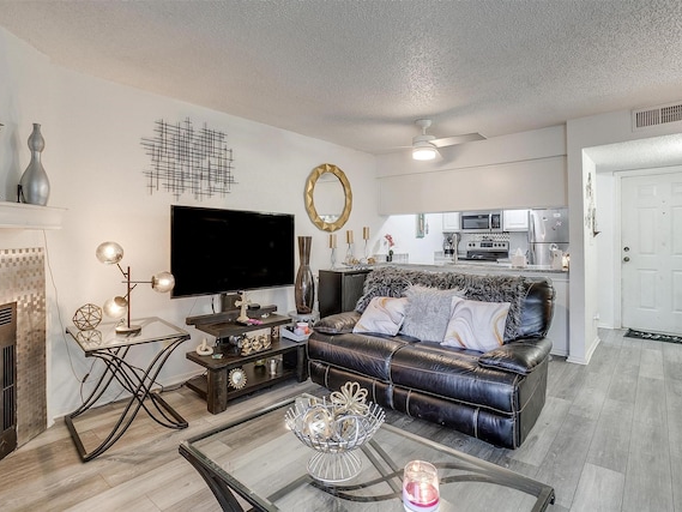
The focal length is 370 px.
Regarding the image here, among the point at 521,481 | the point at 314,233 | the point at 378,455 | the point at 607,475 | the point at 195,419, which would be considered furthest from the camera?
the point at 314,233

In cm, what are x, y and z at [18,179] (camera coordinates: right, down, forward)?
(-200, -48, 233)

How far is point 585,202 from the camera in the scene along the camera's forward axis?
3791 millimetres

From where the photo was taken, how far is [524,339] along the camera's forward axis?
8.51 feet

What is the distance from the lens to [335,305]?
14.1 ft

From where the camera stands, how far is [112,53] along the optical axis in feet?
7.93

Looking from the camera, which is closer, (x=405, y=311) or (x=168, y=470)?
(x=168, y=470)

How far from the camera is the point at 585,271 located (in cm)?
375

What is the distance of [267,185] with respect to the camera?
157 inches

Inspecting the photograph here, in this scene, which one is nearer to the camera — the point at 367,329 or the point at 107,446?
the point at 107,446

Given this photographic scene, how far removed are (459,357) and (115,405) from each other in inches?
101

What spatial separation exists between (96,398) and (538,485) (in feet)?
8.97

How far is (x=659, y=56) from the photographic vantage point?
2435mm

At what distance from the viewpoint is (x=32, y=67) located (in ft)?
7.91

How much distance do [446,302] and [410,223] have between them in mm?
3370

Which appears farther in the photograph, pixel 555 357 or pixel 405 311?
pixel 555 357

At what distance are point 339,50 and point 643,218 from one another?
15.9 feet

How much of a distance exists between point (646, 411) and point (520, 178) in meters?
2.59

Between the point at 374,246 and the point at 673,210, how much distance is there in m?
3.83

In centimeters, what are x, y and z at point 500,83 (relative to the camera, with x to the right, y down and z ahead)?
(123, -133, 286)

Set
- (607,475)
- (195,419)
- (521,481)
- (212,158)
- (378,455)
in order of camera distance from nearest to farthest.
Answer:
(521,481), (378,455), (607,475), (195,419), (212,158)

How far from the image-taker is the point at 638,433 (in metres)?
2.40

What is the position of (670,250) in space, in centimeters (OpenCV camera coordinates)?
(423, -8, 474)
